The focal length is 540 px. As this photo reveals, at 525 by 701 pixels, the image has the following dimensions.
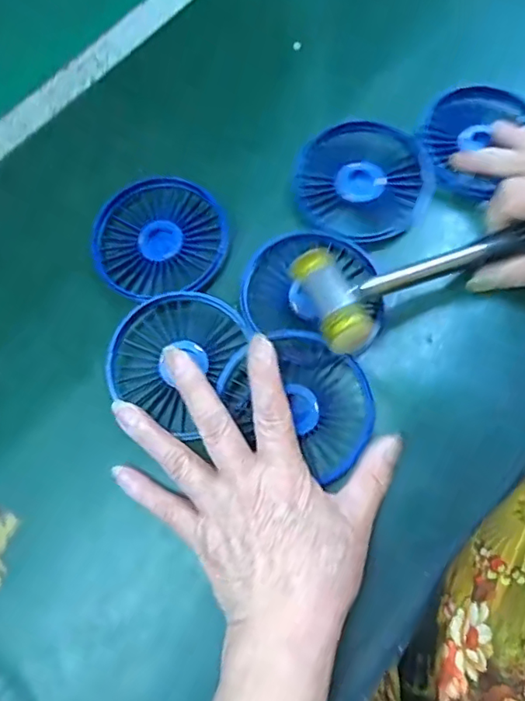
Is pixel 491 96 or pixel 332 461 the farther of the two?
pixel 491 96

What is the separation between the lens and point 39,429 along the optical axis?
1.085ft

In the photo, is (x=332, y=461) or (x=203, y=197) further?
(x=203, y=197)

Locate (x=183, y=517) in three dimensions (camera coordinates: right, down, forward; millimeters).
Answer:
(-43, 90, 291)

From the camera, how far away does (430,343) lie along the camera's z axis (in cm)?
33.6

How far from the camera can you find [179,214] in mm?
356

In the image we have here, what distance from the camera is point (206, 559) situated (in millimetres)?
281

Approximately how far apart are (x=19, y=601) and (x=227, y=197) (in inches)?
10.90

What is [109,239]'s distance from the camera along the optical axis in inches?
13.89

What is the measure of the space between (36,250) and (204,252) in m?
0.118

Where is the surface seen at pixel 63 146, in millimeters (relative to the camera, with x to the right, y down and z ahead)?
(-146, -149, 392)

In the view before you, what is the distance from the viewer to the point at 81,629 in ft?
0.976

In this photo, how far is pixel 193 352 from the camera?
327 millimetres

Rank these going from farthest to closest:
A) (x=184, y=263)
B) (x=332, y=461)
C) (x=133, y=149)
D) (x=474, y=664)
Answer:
(x=133, y=149), (x=184, y=263), (x=332, y=461), (x=474, y=664)

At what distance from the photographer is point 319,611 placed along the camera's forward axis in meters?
0.251

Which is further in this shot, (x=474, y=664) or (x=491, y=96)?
(x=491, y=96)

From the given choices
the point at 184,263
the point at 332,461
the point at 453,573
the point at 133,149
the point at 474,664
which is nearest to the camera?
the point at 474,664

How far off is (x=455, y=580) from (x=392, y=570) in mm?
48

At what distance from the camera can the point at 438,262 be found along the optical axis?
31.1cm

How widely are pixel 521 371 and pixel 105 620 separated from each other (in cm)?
28.2

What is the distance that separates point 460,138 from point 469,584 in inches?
11.03

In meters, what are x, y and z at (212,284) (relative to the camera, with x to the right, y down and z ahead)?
(-0.032, -0.042, 0.342)

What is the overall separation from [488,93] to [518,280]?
0.145m
